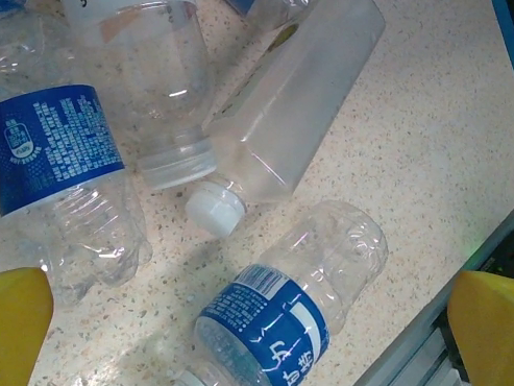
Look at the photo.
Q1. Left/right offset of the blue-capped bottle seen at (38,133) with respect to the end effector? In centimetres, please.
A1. left by 8.3cm

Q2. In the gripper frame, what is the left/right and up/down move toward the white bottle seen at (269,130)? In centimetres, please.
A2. right by 1.1cm / down by 2.4cm

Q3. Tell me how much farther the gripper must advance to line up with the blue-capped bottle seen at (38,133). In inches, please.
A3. 2.9in

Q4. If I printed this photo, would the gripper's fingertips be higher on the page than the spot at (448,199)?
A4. no

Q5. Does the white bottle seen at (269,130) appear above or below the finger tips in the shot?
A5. above

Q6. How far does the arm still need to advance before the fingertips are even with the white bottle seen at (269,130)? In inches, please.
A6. 5.4in

